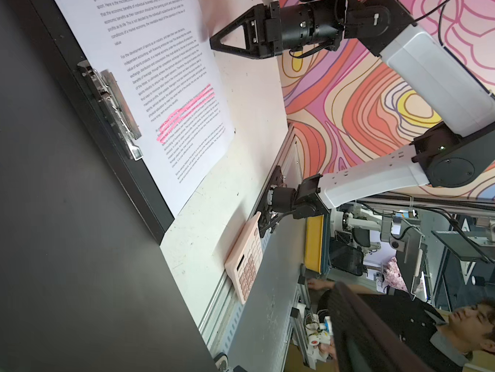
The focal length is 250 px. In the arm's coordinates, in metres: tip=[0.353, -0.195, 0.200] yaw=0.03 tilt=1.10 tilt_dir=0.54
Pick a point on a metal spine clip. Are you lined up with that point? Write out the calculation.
Metal spine clip: pixel (126, 128)
Going straight down, the gripper lands at: (17, 232)
Error right in the picture ≈ 0.092 m
Error up in the picture ≈ 0.081 m
Picture right, in the arm's axes = (cos(yaw), sin(yaw)) = (cos(0.03), sin(0.03)) = (1.000, 0.030)
Picture up, in the arm's axes = (-sin(yaw), cos(yaw)) = (-0.030, 1.000)
Move = error right × picture right + error up × picture up = 0.092 × (1.000, 0.030) + 0.081 × (-0.030, 1.000) = (0.090, 0.084) m
Target = tip + move = (0.353, -0.195) + (0.090, 0.084) = (0.443, -0.111) m
Distance to move = √(0.090² + 0.084²) = 0.123 m
Lined up (within 0.02 m)? 0.123 ≥ 0.02, so no
